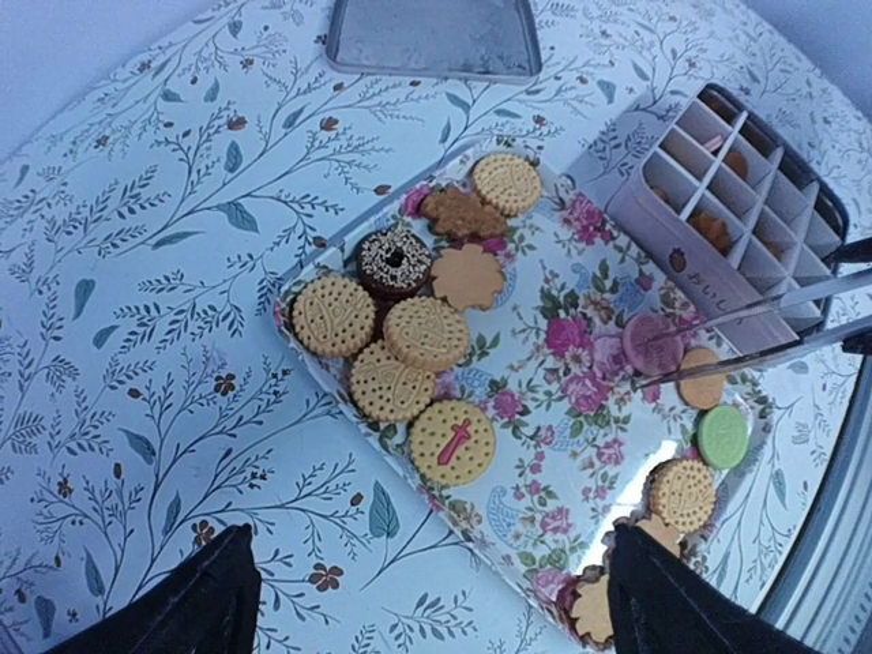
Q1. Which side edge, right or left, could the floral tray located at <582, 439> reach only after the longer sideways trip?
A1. Left

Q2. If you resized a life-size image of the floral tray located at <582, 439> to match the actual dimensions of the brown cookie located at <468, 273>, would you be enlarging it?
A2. No

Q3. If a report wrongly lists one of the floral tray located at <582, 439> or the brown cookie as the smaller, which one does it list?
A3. The floral tray

